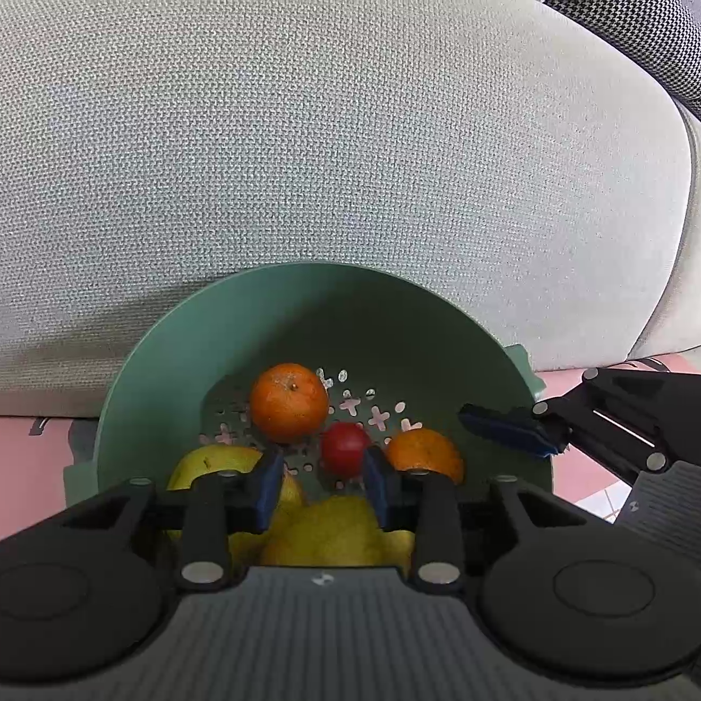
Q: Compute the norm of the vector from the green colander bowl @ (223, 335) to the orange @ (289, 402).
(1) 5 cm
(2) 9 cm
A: 1
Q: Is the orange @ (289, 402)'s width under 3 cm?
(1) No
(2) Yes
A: 1
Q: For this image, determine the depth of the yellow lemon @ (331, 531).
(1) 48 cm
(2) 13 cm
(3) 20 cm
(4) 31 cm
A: 2
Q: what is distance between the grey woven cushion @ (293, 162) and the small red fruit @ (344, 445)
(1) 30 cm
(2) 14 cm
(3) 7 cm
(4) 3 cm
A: 2
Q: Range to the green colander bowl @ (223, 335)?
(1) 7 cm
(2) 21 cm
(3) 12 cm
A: 2
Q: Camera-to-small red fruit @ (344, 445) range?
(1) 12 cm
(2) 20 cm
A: 2
